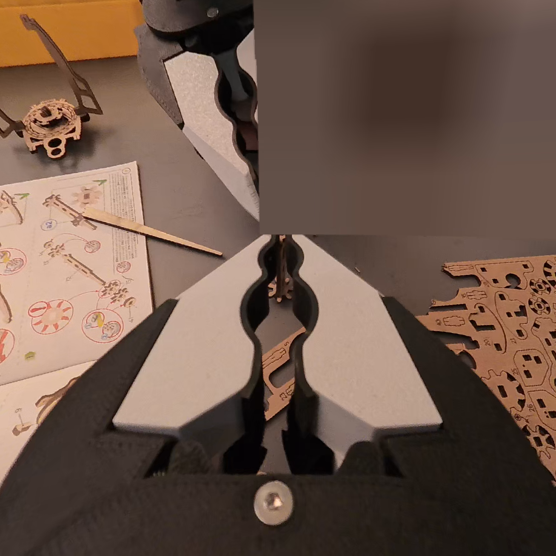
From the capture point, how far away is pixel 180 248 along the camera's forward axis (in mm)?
230

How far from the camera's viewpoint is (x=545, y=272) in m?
0.222

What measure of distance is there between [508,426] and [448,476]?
1.7 cm

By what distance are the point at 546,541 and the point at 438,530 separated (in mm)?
17

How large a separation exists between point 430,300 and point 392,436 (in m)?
0.168

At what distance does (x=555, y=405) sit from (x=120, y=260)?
0.263m

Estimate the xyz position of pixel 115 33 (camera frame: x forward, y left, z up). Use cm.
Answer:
(32.5, 15.6, 23.8)

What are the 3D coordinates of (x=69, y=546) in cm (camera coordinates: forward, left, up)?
(4.8, 2.8, -3.6)

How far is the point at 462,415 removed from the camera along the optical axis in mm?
66

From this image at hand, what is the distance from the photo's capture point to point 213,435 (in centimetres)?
7.1

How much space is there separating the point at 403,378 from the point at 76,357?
18.1cm

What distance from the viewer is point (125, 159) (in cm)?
27.2

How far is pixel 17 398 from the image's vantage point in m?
0.172

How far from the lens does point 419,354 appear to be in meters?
0.079

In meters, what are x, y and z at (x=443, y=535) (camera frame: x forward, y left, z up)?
(0.048, -0.023, -0.035)

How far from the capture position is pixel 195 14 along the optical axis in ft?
0.557

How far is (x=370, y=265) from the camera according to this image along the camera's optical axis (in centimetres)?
22.6
